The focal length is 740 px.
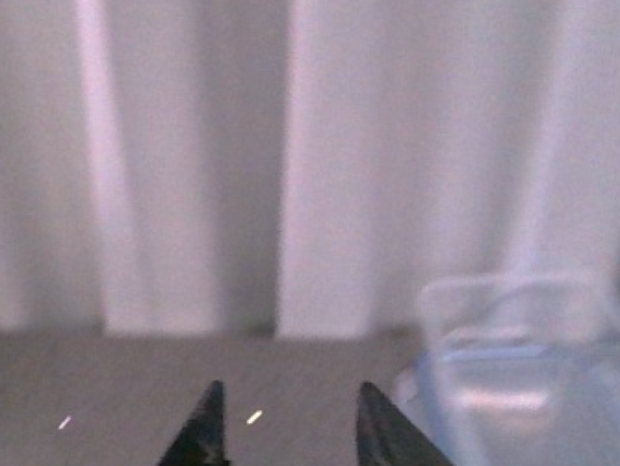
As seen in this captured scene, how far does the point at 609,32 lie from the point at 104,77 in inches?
13.15

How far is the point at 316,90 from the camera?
508 mm

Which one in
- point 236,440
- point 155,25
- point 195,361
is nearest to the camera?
point 155,25

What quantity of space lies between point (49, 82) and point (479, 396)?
0.388 m

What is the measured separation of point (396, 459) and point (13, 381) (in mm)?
554

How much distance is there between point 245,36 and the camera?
1.667 feet

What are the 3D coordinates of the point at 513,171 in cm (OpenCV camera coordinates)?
(14.6, -4.5, 56.0)

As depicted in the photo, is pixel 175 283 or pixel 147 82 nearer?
pixel 147 82

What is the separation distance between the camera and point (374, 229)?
1.884 feet

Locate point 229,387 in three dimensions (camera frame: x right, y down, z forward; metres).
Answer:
(-0.063, 0.119, 0.570)

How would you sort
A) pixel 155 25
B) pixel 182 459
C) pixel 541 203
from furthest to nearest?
pixel 541 203, pixel 155 25, pixel 182 459

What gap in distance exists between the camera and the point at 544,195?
1.826 feet

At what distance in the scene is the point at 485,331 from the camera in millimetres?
607

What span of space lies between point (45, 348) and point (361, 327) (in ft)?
0.878

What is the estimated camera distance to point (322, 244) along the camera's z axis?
0.574m

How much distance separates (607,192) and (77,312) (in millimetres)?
433

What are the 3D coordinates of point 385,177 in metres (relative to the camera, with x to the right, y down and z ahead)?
(0.054, -0.041, 0.554)

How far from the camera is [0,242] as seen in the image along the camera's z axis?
578 millimetres

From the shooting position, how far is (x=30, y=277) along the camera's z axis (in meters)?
0.609

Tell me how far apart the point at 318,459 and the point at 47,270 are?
281 millimetres

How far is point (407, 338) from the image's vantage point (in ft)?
2.046

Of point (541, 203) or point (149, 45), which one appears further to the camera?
point (541, 203)

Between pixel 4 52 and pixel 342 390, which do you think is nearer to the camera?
pixel 4 52
